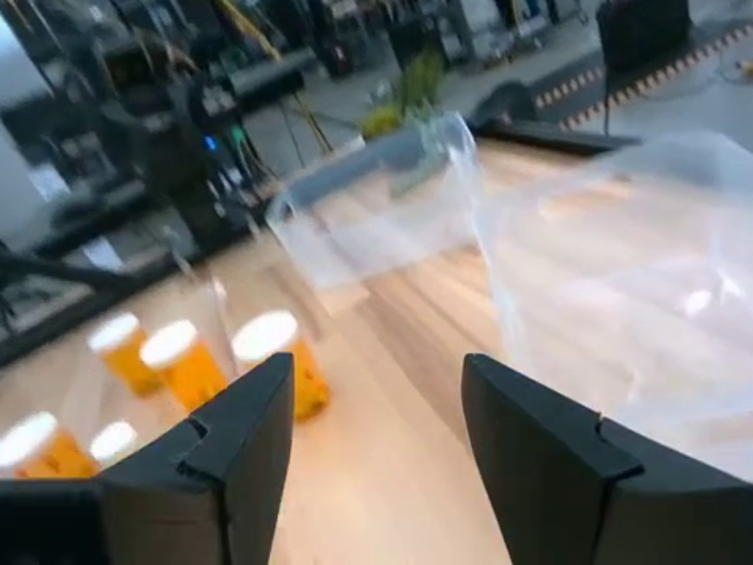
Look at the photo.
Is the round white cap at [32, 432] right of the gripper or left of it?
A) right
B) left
B) left
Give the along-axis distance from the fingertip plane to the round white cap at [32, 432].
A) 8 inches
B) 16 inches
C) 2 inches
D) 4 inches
A) 8 inches
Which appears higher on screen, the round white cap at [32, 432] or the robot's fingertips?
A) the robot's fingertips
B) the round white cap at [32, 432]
A) the robot's fingertips
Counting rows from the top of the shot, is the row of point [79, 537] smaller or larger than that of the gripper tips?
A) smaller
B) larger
B) larger
